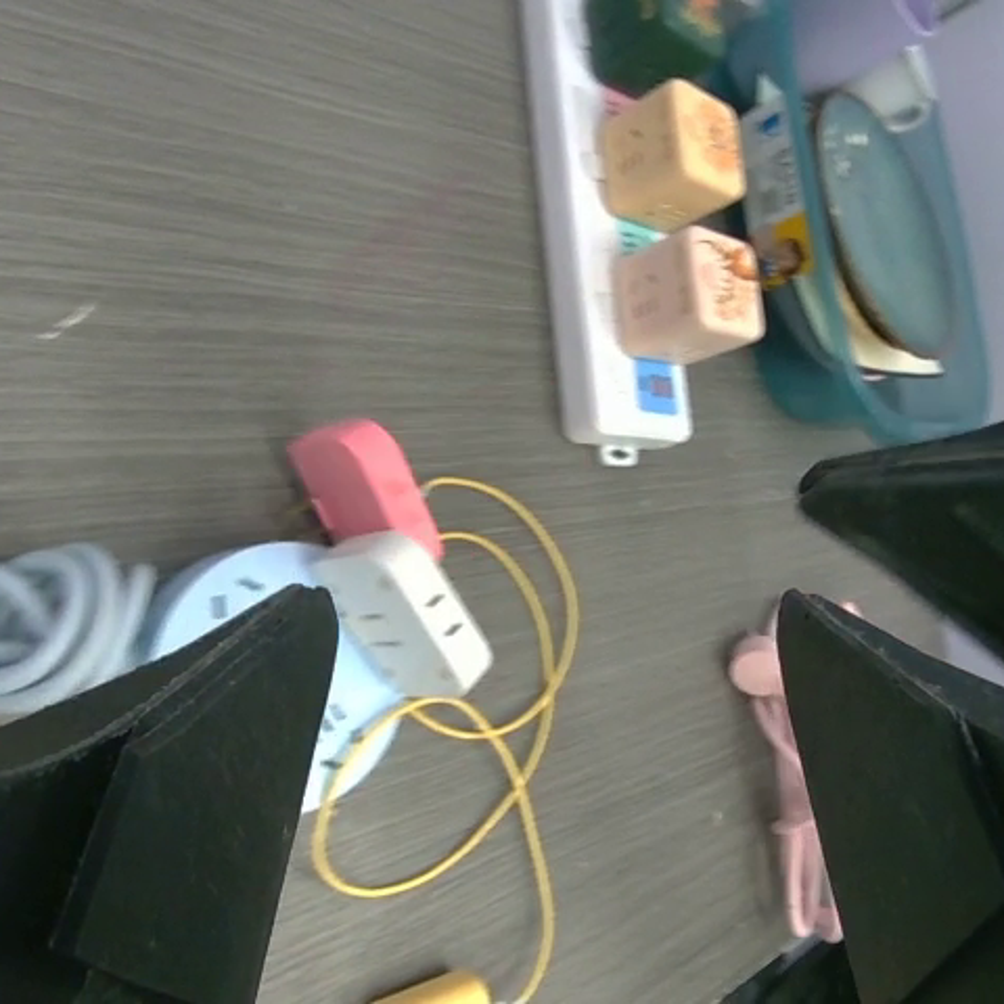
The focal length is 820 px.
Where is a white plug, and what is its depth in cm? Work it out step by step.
Pixel: (400, 607)
Opposite edges: (352, 537), (458, 695)
Span in the image = √((458 − 352)² + (695 − 537)²) = 190 px
Physical span ≈ 6.8 cm
Depth = focal length × physical span ÷ span in the image = 820 × 6.8 ÷ 190 = 29.3 cm
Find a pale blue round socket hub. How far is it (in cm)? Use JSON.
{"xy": [220, 586], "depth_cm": 28.7}
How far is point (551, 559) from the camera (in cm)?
43.4
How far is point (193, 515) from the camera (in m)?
0.316
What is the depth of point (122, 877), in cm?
7.8
